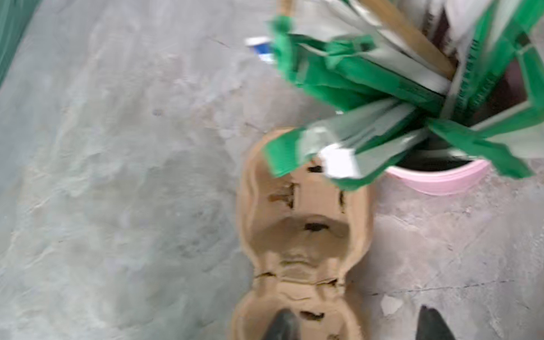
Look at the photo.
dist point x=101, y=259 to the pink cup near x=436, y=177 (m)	0.388
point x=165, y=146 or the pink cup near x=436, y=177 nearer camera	pink cup near x=436, y=177
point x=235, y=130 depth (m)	0.413
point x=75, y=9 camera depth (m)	0.538
